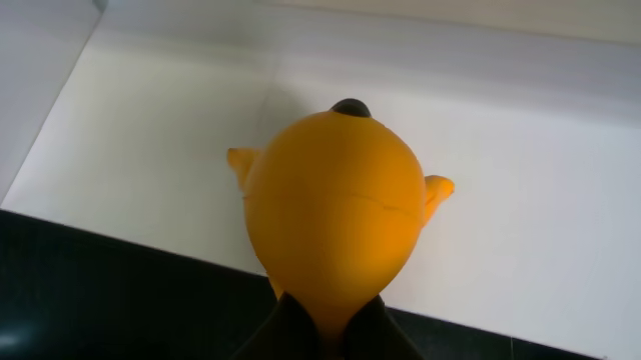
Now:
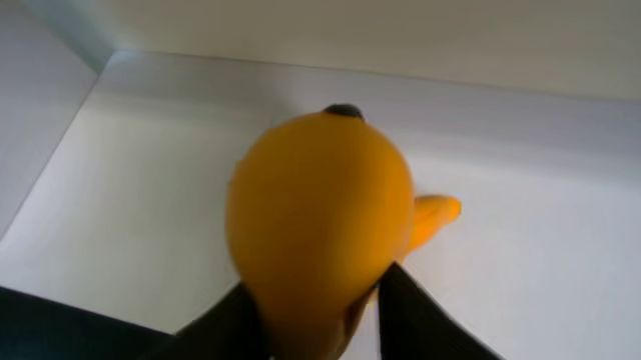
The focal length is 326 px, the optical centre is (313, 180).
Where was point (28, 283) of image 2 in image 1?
[47, 209]
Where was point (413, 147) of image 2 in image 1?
[411, 88]
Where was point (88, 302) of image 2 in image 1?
[104, 226]
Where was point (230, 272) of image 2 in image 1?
[237, 199]
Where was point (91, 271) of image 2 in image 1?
[105, 199]
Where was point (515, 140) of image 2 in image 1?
[509, 82]
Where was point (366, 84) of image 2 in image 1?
[368, 27]
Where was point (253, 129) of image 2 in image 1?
[258, 69]
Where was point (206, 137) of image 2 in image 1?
[212, 76]
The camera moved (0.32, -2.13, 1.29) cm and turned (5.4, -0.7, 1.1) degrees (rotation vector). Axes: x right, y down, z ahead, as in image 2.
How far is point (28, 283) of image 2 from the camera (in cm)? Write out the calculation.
Match in image 1: (47, 209)
Lens distortion: small
Corrected for the turn = (47, 209) rotated by (-5.4, 0.7, -1.1) degrees = (51, 245)
Shift in y = 245 - 283 = -38 px
Pixels from centre = 245 - 180 = 65 px
Depth = (focal length * move down - pixels from centre * move ahead) / shift = (326 * (-2.13) - 65 * 1.29) / (-38) = (-694.38 - 83.85) / (-38) = -778.23 / (-38) = 20.5 cm
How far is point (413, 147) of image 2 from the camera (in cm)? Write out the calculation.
Match in image 1: (411, 88)
Lens distortion: small
Corrected for the turn = (411, 88) rotated by (-5.4, 0.7, -1.1) degrees = (412, 118)
Shift in y = 118 - 147 = -29 px
Pixels from centre = 118 - 180 = -62 px
Depth = (focal length * move down - pixels from centre * move ahead) / shift = (326 * (-2.13) - (-62) * 1.29) / (-29) = (-694.38 - (-79.98)) / (-29) = -614.4 / (-29) = 21.2 cm
